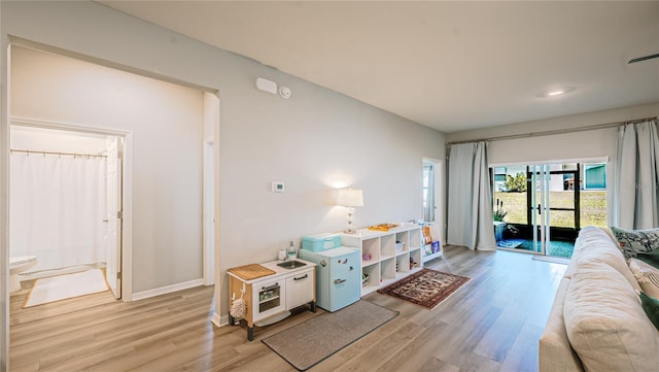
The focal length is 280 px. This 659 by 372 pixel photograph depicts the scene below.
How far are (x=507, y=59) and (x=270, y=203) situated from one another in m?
2.90

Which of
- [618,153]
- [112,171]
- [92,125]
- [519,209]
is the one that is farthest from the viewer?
[519,209]

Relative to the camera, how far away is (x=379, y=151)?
179 inches

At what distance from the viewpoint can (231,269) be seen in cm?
267

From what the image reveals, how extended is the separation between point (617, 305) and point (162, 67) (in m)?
3.14

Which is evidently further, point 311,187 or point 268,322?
point 311,187

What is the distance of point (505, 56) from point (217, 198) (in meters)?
3.18

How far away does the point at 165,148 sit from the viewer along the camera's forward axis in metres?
3.51

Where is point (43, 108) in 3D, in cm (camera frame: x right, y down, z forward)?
(-281, -76, 273)

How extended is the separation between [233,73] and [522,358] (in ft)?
11.4

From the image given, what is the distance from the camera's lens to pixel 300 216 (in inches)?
131

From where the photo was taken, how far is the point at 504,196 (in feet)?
19.9

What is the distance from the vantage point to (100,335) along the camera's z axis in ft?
7.94

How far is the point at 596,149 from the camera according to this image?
15.5ft

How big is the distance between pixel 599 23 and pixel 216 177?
11.5 feet

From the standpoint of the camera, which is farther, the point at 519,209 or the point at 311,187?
the point at 519,209

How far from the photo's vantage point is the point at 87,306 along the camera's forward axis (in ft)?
9.86

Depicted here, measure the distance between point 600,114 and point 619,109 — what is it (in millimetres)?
220

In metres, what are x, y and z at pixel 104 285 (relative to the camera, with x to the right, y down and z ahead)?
(-2.99, 1.33, 3.68)

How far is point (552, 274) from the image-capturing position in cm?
408

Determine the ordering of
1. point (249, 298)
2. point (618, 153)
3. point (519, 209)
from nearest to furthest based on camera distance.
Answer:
1. point (249, 298)
2. point (618, 153)
3. point (519, 209)

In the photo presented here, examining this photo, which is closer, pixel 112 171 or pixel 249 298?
pixel 249 298

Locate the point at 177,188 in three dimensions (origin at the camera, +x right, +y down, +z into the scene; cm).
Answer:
(-198, 3, 361)
